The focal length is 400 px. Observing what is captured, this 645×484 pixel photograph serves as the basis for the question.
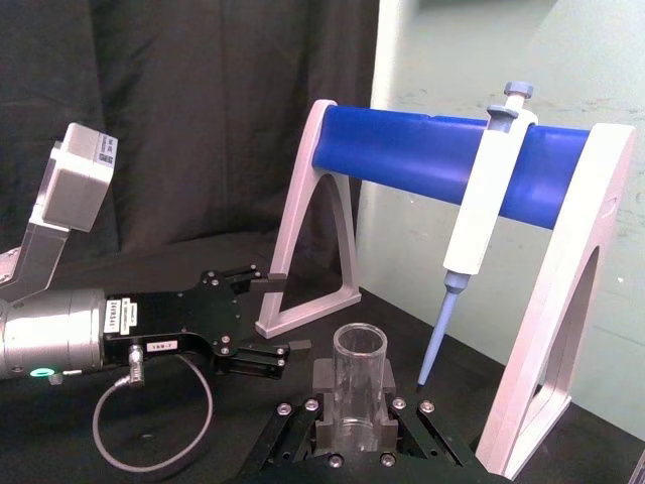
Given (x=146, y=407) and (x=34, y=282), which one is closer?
(x=34, y=282)

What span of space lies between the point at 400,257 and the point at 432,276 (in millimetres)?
92

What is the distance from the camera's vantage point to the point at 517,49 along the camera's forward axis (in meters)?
0.649

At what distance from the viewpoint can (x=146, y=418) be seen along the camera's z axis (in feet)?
1.165

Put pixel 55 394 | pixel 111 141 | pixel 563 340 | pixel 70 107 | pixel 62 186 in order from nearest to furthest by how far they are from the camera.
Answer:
1. pixel 62 186
2. pixel 111 141
3. pixel 563 340
4. pixel 55 394
5. pixel 70 107

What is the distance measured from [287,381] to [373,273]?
24.49 inches

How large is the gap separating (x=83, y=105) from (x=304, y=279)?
42.4 cm

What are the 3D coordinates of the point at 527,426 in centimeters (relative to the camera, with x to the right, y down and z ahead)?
(18.6, 16.6, 35.5)

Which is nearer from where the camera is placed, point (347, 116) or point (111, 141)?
point (111, 141)

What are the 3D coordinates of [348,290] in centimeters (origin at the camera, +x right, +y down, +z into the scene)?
(3.9, 7.0, 58.0)

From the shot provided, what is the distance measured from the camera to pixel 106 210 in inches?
25.92

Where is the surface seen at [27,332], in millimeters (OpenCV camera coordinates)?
(-187, 57, 249)

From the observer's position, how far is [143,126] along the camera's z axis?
64.2 cm

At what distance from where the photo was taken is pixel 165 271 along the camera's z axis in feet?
2.099

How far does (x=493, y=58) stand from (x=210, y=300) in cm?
64.3

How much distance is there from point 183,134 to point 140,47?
14.2 cm

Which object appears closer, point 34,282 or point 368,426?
point 368,426

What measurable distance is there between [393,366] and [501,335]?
1.425 feet

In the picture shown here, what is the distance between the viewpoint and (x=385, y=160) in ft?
1.224

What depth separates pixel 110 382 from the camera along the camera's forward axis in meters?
0.394

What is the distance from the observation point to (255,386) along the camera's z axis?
40.3 centimetres

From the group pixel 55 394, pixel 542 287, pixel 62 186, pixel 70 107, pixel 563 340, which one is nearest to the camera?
pixel 62 186

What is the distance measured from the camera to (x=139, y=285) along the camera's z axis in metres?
0.595
